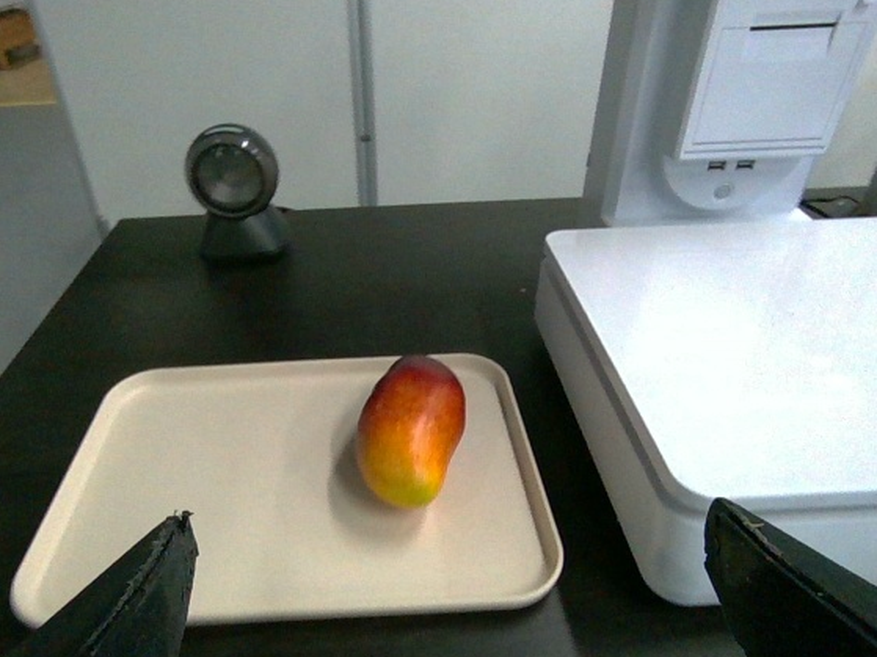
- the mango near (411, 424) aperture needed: 6 cm.
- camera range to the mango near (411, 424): 37 cm.
